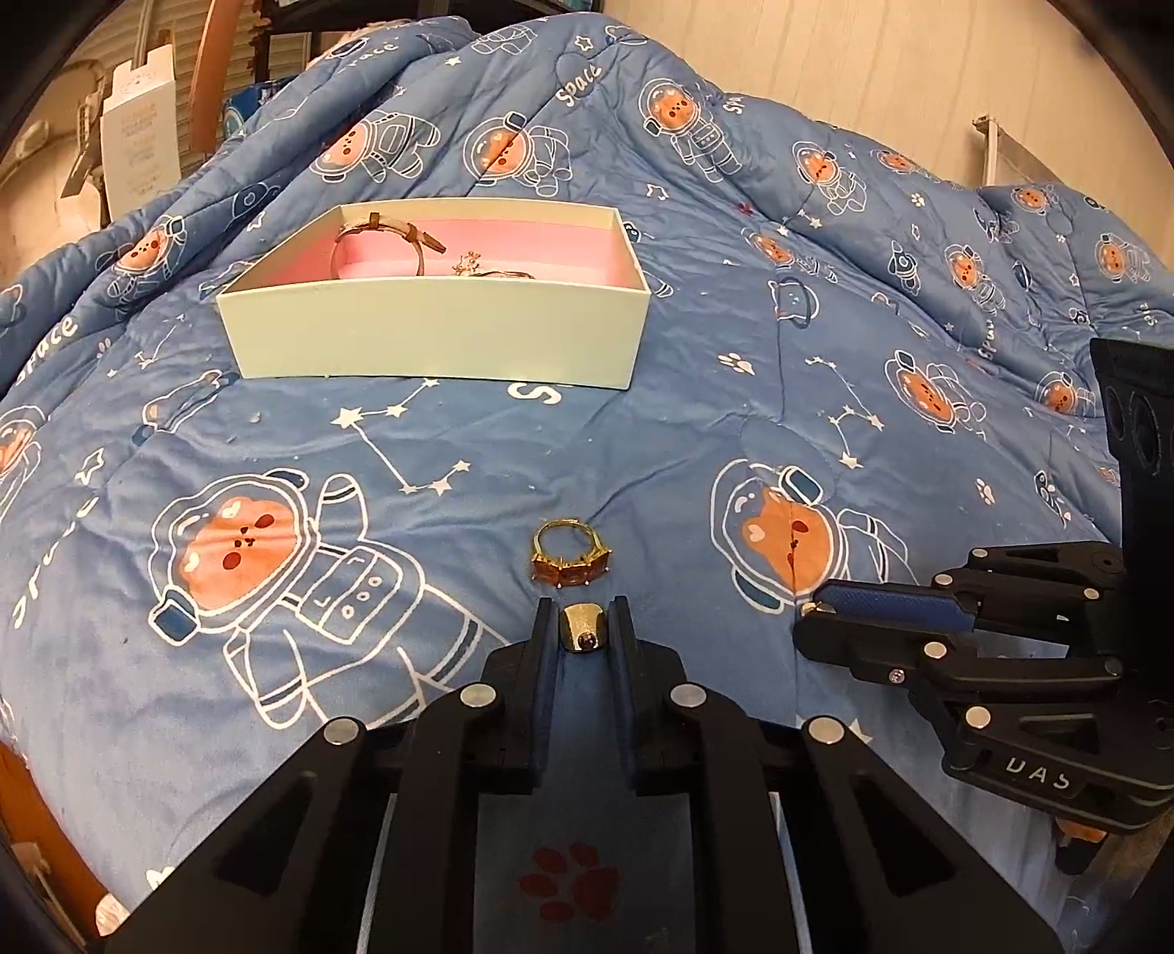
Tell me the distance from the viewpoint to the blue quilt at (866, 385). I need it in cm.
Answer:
It's roughly 25.4 cm from the lens.
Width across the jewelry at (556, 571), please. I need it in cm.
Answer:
Around 2.4 cm across.
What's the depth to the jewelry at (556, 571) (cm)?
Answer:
Its depth is about 13.1 cm.
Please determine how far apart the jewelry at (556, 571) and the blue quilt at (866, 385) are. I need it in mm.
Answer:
Straight line: 251 mm.
